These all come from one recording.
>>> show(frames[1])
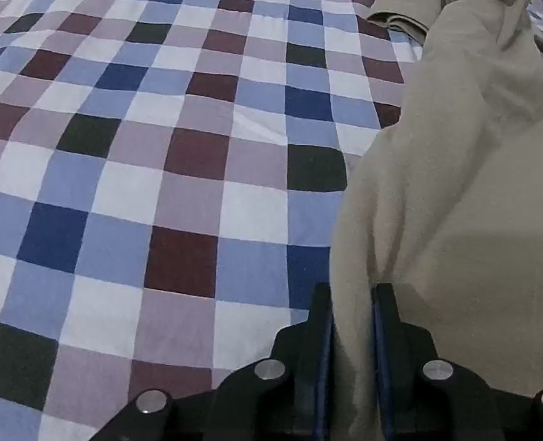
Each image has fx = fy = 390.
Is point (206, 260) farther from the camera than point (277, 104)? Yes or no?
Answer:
no
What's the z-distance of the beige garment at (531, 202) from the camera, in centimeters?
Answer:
16.8cm
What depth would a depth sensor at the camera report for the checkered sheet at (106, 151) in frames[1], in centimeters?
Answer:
14.8cm
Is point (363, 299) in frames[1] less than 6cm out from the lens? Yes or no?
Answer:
no
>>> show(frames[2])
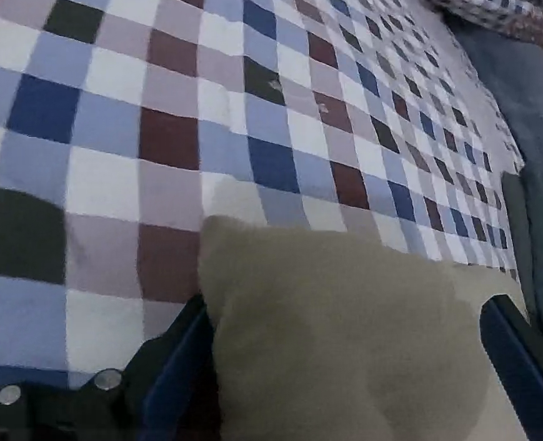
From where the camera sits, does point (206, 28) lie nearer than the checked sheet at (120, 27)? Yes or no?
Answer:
no
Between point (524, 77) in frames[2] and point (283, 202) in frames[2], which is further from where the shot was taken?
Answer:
point (524, 77) in frames[2]
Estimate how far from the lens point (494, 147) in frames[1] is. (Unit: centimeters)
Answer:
18.7cm
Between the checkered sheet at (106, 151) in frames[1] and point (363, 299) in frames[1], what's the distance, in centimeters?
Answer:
11.5cm
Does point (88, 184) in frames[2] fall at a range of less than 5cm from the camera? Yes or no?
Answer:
no
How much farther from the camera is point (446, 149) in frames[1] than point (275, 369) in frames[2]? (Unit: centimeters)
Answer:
5.1cm
